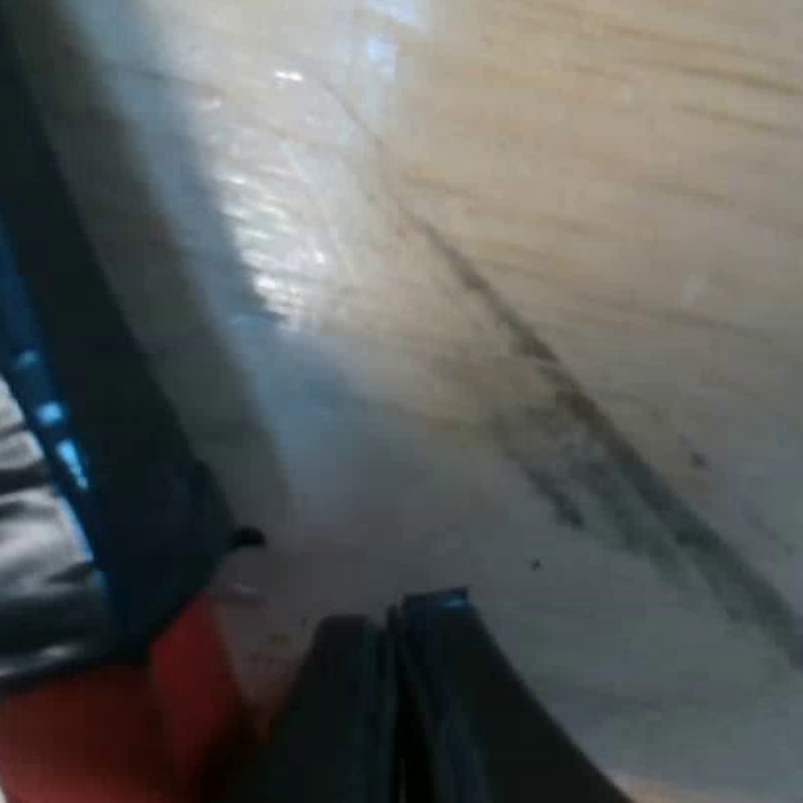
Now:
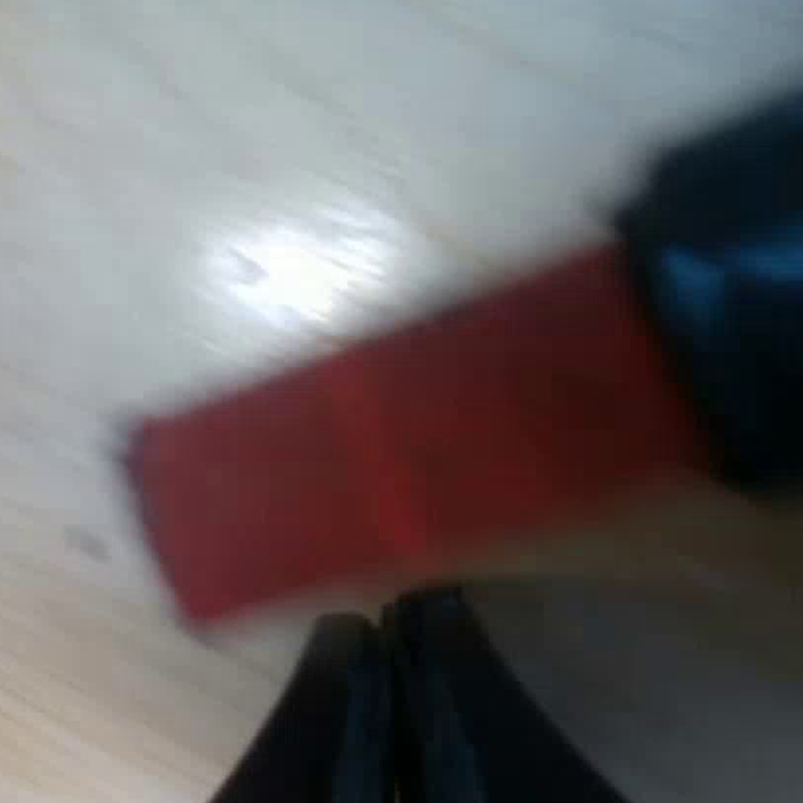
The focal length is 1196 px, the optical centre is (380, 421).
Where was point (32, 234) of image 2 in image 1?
out of view
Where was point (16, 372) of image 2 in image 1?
out of view
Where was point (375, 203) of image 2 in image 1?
out of view
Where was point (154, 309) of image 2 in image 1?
out of view
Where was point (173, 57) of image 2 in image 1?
out of view
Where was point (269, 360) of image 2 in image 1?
out of view
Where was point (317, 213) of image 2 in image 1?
out of view
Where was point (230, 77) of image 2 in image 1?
out of view
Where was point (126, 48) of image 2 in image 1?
out of view
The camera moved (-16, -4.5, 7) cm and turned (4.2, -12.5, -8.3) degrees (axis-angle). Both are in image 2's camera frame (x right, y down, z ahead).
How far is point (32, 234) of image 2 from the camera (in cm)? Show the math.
Same point in image 1: out of view, so can't triangulate
Estimated depth ≈ 12.9 cm
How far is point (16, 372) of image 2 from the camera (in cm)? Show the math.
Same point in image 1: out of view, so can't triangulate
Estimated depth ≈ 13.4 cm
